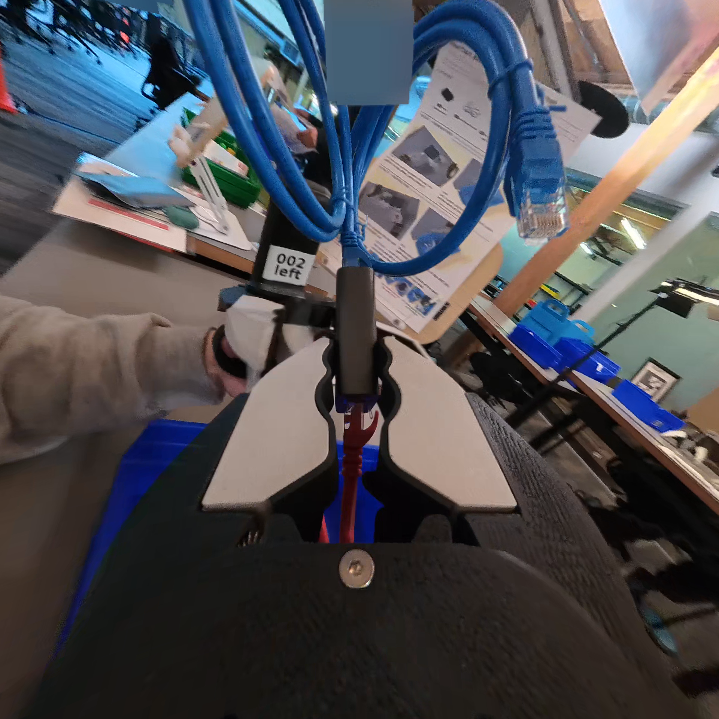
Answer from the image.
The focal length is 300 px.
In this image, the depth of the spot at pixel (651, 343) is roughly 296.6 cm.
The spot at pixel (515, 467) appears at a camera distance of 7.1 cm.
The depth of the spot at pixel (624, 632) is 4.6 cm.
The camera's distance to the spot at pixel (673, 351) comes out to 283.1 cm.
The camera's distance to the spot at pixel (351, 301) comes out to 12.8 cm.
